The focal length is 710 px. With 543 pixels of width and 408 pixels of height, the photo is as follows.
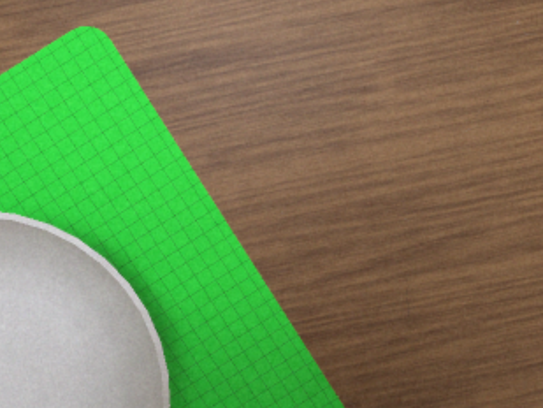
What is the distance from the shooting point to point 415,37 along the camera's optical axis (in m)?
0.361

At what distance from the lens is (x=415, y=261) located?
37.7cm

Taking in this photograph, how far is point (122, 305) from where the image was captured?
1.140 feet

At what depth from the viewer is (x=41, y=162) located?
1.201 feet

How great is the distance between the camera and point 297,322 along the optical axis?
0.380 meters

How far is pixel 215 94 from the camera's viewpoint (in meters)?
0.363

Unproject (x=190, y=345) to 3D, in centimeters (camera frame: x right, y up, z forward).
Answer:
(-4.3, -7.4, 38.0)

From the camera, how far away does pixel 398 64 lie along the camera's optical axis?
363 millimetres

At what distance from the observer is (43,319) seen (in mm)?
373

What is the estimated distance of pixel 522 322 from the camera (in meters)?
0.382

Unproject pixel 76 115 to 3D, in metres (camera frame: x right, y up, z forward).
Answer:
(-0.101, 0.046, 0.363)
